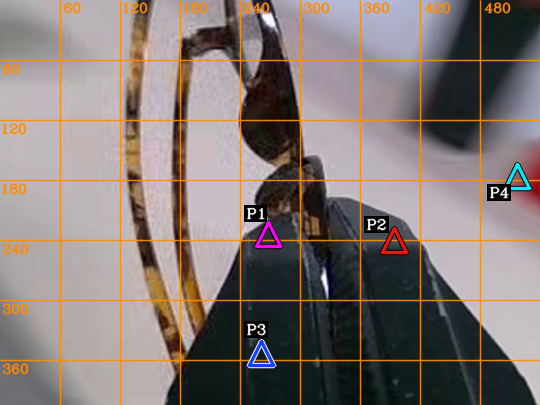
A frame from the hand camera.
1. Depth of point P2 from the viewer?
8.0 cm
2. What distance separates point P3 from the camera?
6.6 cm
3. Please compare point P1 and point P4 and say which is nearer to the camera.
point P1
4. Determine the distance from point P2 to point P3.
2.2 cm
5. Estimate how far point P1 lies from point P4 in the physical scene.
49.4 cm
